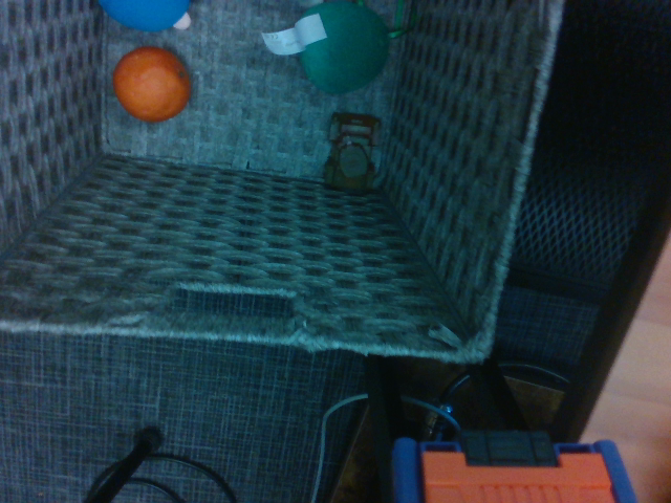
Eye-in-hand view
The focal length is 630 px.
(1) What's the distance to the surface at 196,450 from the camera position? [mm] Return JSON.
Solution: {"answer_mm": 543}
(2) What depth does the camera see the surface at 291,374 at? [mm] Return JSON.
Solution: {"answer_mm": 521}
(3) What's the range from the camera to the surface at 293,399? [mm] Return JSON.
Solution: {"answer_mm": 529}
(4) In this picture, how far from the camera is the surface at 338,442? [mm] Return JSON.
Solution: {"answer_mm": 532}
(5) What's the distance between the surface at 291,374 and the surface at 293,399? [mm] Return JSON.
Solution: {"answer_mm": 24}
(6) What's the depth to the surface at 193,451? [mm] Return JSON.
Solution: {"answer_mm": 543}
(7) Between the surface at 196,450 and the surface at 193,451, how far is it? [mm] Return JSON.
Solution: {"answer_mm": 3}
